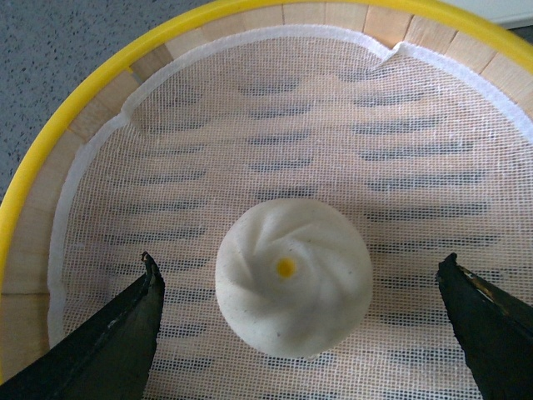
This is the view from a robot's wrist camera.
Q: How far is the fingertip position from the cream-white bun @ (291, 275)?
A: Around 0.1 centimetres, I'd say.
